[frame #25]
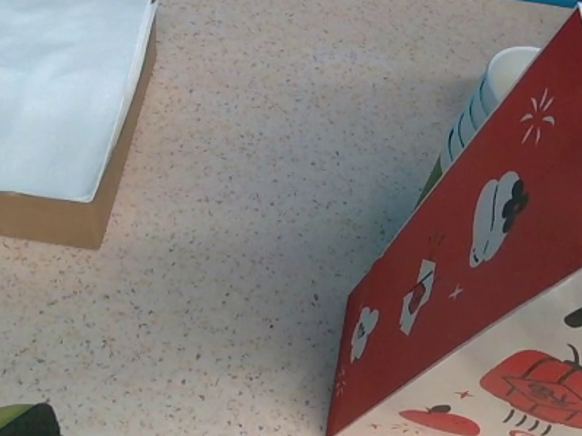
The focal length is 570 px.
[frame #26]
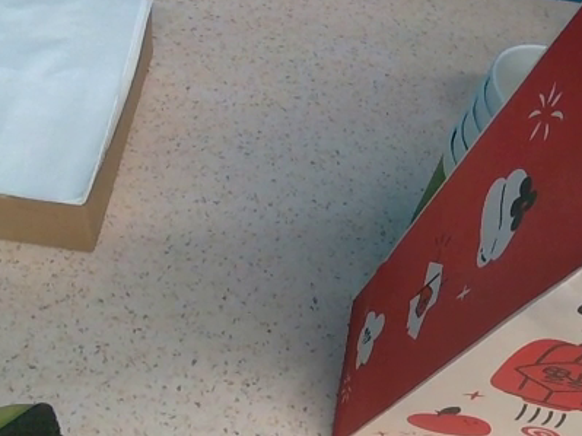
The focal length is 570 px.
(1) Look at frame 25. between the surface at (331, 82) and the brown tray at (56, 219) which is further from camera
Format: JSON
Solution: {"estimate": "surface at (331, 82)"}
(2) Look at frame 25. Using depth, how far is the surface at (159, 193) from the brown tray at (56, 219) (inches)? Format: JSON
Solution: {"estimate_in": 3.3}
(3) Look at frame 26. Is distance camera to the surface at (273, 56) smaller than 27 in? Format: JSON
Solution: {"estimate": true}
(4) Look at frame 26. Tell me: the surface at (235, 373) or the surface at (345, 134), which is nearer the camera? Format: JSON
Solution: {"estimate": "surface at (235, 373)"}
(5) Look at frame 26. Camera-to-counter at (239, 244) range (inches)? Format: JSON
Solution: {"estimate_in": 16.6}
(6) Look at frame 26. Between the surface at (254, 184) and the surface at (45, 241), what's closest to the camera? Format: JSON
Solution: {"estimate": "surface at (45, 241)"}
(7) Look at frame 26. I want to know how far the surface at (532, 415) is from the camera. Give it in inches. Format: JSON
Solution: {"estimate_in": 8.9}
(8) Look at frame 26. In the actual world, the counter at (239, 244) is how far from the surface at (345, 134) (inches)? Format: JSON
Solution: {"estimate_in": 5.9}
